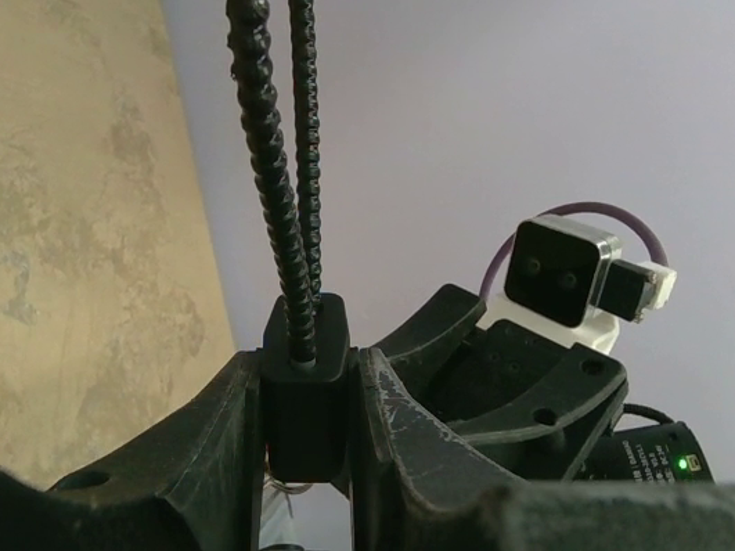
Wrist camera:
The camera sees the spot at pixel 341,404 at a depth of 12.7 cm.
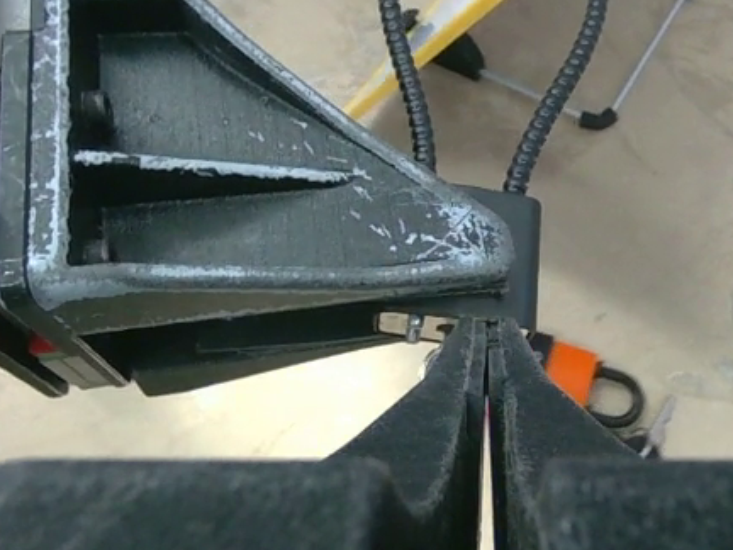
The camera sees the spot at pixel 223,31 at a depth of 14.6 cm.
